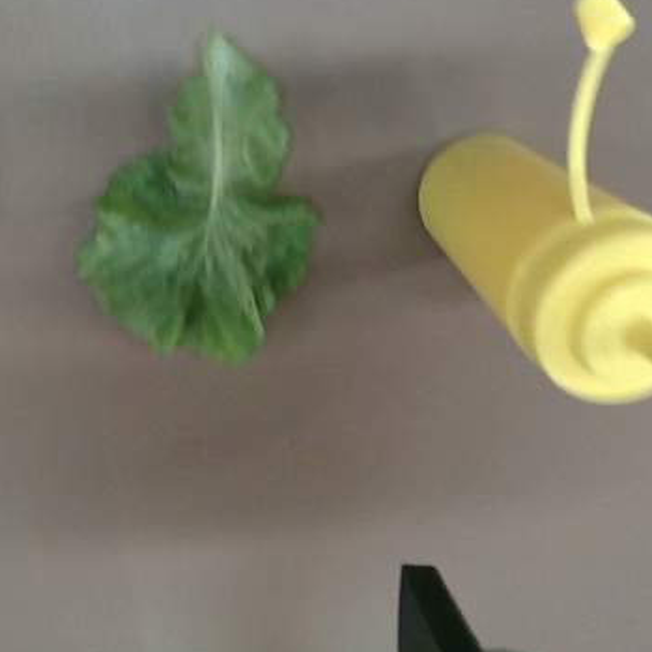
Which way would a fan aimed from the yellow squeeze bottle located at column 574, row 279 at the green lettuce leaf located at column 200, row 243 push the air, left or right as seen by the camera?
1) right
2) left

2

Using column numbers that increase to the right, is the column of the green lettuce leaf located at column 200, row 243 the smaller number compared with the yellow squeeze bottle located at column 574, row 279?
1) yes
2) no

1

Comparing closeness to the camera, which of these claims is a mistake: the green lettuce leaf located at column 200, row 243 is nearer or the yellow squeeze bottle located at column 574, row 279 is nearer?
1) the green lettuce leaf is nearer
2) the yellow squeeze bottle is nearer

1

